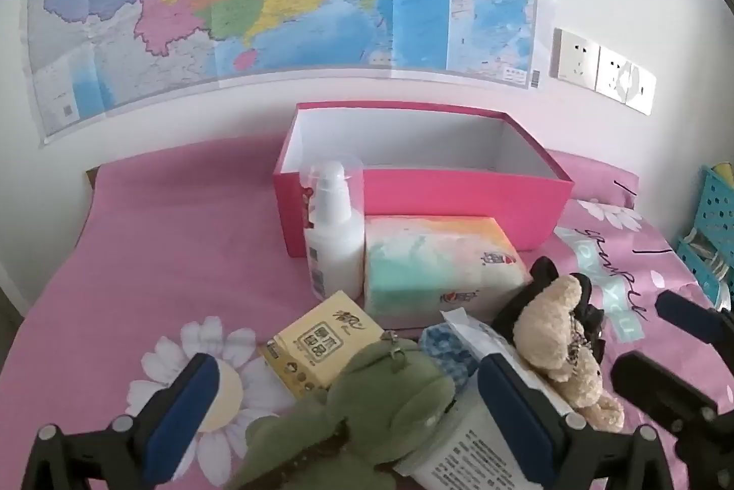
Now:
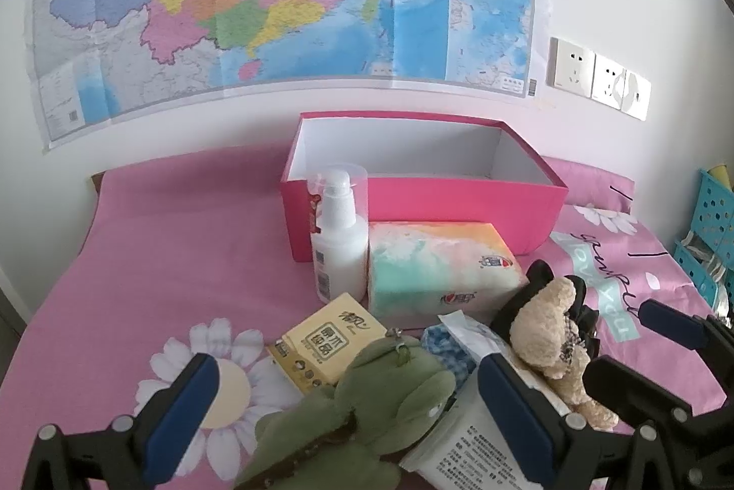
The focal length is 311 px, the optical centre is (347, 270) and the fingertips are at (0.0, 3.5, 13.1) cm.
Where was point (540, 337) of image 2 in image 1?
[547, 338]
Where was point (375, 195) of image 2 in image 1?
[373, 187]
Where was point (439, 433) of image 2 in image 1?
[436, 438]
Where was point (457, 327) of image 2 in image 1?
[460, 324]
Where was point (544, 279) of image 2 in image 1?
[549, 277]
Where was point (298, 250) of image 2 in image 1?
[291, 245]
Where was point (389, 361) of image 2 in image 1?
[384, 367]
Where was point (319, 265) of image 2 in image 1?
[313, 261]
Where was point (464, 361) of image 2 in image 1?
[464, 363]
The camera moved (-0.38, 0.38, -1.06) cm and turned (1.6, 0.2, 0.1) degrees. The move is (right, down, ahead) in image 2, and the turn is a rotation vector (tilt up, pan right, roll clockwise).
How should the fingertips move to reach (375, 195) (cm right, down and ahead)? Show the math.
Same point in image 1: (373, 187)
Lens distortion: small
Without the rotation = (373, 187) rotated by (-1.6, -0.2, -0.1) degrees = (372, 196)
Parallax in x = 372 - 375 = -3 px, too small to triangulate
Depth by eye ≈ 25.2 cm
Right of the camera ≈ 2.4 cm
Down from the camera ≈ -6.2 cm
From the fingertips = (right, down, depth) - fingertips = (2.4, -6.2, 25.2) - (0.0, 3.5, 13.1) = (2.4, -9.7, 12.1) cm
Would the fingertips close on that exact spot? no
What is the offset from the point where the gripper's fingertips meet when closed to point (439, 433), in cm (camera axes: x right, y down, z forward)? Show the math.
Same point in image 1: (436, 438)
Lens distortion: too large to triangulate
Depth by eye ≈ 14.9 cm
Right of the camera ≈ 5.1 cm
Down from the camera ≈ 9.0 cm
From the fingertips = (right, down, depth) - fingertips = (5.1, 9.0, 14.9) - (0.0, 3.5, 13.1) = (5.1, 5.5, 1.8) cm
Would the fingertips close on that exact spot? no
